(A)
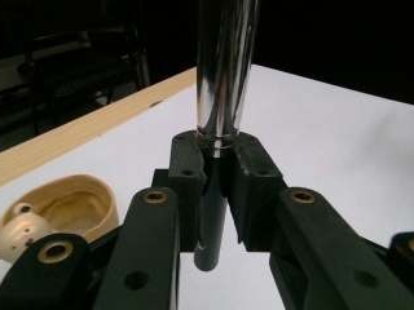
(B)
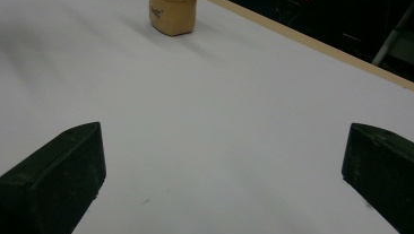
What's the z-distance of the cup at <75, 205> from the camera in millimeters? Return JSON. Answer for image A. {"estimate_mm": 229}
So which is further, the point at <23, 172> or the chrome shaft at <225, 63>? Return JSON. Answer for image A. {"estimate": "point at <23, 172>"}
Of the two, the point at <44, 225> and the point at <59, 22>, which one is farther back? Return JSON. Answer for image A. {"estimate": "point at <59, 22>"}
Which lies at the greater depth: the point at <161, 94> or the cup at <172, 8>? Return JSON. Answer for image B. {"estimate": "cup at <172, 8>"}
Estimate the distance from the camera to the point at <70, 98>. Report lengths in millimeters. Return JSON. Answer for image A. {"estimate_mm": 1082}
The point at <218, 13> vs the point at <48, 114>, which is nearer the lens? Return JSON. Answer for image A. {"estimate": "point at <218, 13>"}
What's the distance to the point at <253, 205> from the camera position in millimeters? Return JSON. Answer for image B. {"estimate_mm": 196}
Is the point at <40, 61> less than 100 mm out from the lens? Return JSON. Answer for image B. {"estimate": false}
